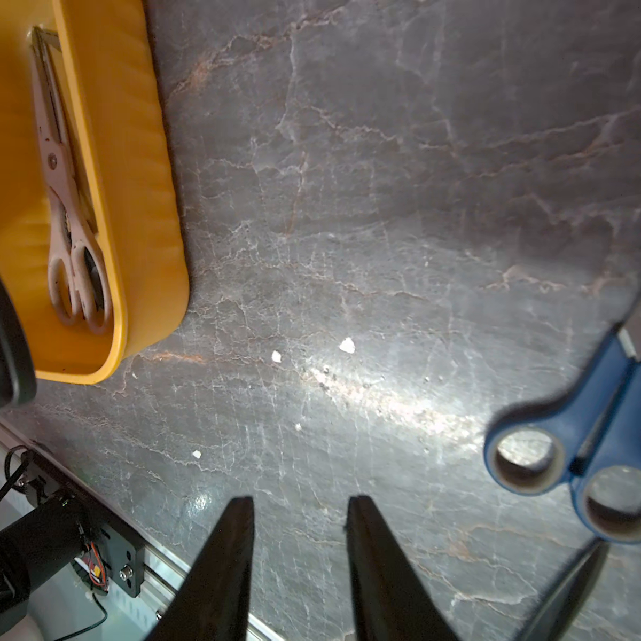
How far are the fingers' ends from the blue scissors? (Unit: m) 0.137
